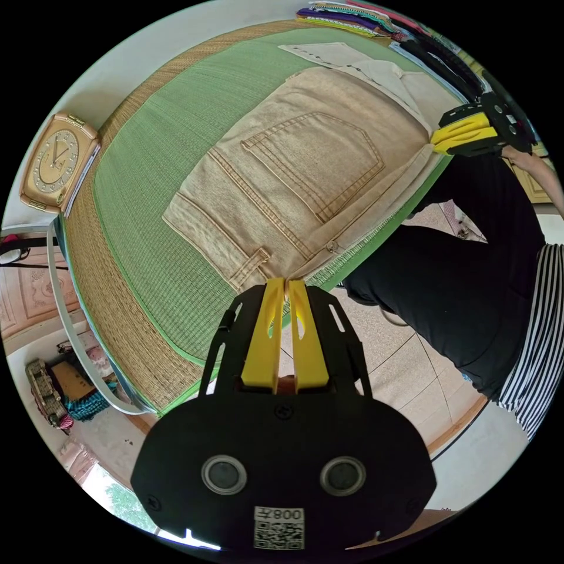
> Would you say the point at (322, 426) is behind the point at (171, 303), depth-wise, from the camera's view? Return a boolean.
false
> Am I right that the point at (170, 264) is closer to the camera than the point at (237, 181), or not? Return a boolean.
false
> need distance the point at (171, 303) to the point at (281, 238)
The real-world distance between the point at (171, 303) and the point at (281, 238) is approximately 238 mm.
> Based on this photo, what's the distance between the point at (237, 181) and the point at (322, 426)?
A straight line from the point at (237, 181) to the point at (322, 426) would be 267 mm long.
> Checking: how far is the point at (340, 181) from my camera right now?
From where the picture was taken, the point at (340, 181) is about 199 mm away.
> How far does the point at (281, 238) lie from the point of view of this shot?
The point at (281, 238) is at a depth of 216 mm.
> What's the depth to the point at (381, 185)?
The depth of the point at (381, 185) is 183 mm.
